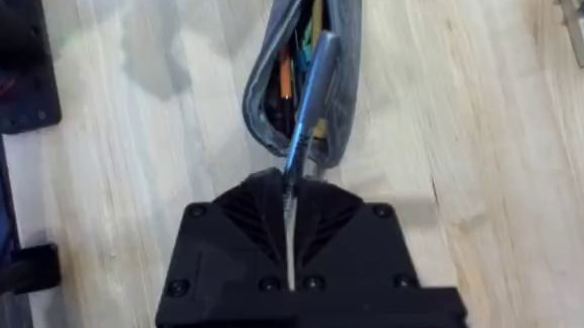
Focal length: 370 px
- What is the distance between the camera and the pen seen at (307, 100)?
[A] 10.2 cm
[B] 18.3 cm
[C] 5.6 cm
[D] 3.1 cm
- B
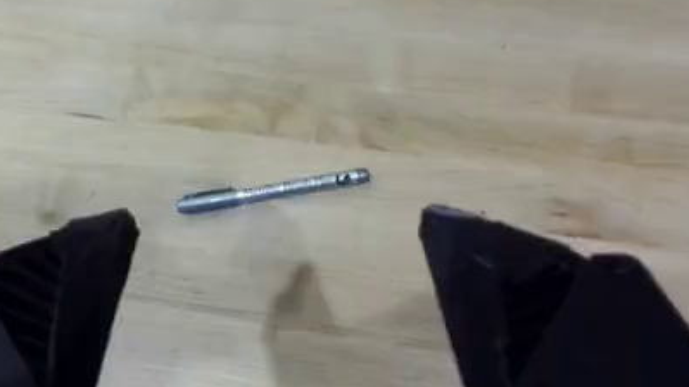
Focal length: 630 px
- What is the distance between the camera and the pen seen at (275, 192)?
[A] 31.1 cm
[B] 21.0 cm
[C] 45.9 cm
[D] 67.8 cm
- C
